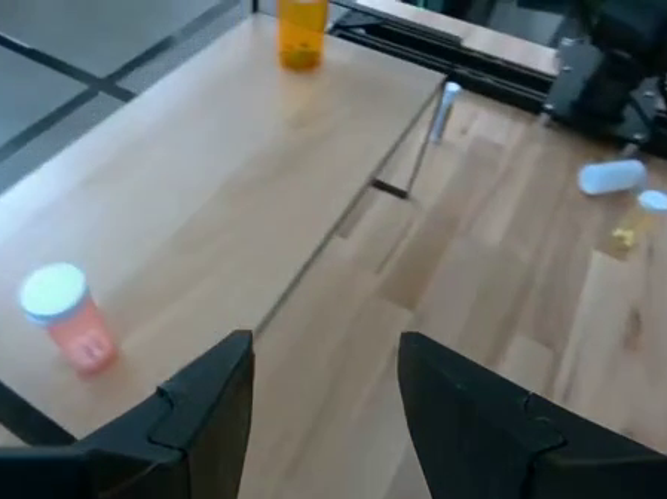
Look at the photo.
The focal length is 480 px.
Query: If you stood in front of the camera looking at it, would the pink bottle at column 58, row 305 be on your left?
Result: No
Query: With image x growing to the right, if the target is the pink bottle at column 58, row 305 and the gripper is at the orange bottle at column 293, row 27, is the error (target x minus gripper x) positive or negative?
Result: Negative
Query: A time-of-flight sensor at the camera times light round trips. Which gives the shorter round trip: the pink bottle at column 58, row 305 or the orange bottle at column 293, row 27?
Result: The pink bottle
